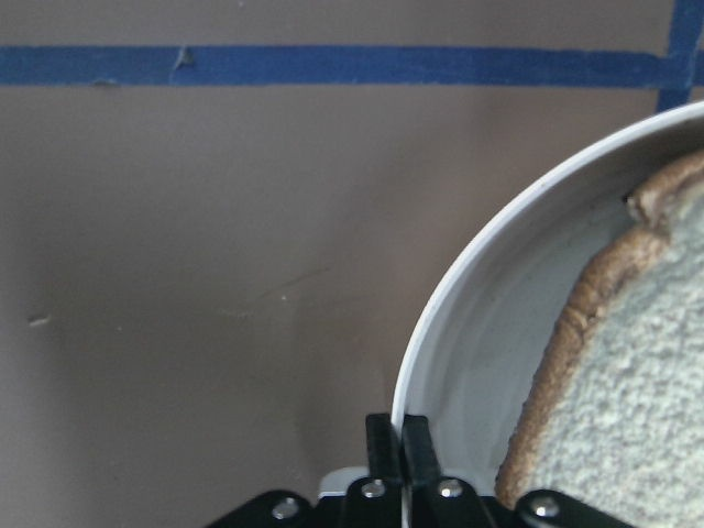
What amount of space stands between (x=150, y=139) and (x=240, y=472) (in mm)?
118

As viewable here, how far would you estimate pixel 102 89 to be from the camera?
5.70 inches

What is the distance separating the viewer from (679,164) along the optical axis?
5.67 inches

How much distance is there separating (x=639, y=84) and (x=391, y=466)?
134mm

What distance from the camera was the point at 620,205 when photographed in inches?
6.19

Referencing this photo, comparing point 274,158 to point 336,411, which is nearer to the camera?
point 274,158

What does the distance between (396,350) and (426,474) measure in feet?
0.182

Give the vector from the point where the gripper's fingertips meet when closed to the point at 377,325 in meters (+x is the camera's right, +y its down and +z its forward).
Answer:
(-0.005, -0.038, 0.010)

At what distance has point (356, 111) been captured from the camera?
0.151 m

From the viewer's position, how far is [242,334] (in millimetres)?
168

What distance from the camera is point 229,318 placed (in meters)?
0.167

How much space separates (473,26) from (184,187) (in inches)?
3.84

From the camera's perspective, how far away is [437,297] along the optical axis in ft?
0.518

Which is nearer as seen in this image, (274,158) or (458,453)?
(274,158)

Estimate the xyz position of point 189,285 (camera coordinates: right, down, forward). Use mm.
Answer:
(-53, 7, 163)

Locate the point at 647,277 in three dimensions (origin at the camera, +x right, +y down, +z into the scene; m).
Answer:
(0.086, 0.004, 0.151)

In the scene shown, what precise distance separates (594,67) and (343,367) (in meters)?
0.123

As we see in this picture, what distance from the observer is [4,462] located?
175mm

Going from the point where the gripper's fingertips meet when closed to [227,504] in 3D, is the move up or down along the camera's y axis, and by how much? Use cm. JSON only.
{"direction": "down", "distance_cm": 3.0}

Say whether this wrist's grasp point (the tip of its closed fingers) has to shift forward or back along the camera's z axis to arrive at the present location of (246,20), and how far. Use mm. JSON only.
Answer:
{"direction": "back", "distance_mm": 18}

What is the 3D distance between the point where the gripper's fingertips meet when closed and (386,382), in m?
0.024

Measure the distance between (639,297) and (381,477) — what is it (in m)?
0.095

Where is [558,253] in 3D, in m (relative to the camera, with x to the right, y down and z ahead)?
(0.065, -0.003, 0.164)

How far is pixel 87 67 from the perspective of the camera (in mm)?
143

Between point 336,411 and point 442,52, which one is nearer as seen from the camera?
point 442,52
